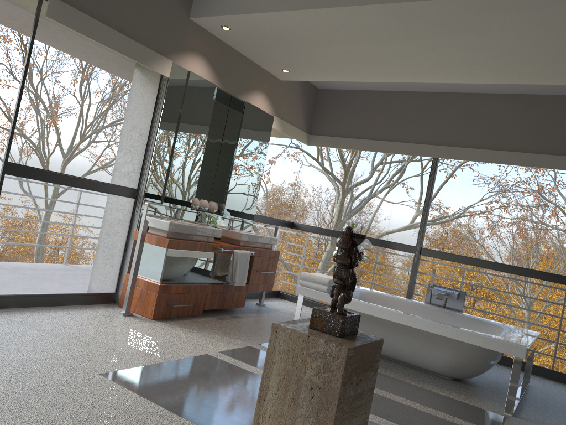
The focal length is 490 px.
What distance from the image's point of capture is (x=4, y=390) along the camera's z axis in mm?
2325

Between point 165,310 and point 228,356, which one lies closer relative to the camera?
point 228,356

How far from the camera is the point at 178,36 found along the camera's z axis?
4614 millimetres

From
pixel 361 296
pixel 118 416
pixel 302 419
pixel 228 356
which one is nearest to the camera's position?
pixel 302 419

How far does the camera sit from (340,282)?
170 centimetres

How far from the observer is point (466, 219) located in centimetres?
737

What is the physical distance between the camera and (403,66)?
483 centimetres

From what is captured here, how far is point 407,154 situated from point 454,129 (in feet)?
2.03

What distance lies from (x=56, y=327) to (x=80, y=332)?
180mm

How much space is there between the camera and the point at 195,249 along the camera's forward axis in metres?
4.55

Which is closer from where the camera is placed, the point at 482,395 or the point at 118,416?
the point at 118,416

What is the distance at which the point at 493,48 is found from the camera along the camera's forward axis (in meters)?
4.03

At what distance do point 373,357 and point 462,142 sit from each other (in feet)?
15.2

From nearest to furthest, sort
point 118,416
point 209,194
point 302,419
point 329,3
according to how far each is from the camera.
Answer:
point 302,419, point 118,416, point 329,3, point 209,194

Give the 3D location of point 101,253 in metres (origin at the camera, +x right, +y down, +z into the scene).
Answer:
(-2.85, 0.72, 7.72)

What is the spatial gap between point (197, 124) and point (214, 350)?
2.32 m

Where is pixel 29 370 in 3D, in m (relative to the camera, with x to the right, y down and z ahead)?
(-1.36, 0.87, 2.62)

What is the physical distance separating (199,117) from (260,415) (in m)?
3.77

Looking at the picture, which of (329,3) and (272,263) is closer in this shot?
(329,3)

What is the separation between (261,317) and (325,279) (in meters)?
1.20

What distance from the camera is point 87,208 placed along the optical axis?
562cm

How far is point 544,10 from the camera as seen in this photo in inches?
130

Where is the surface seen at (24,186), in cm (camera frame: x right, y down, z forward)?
(-277, -23, 524)
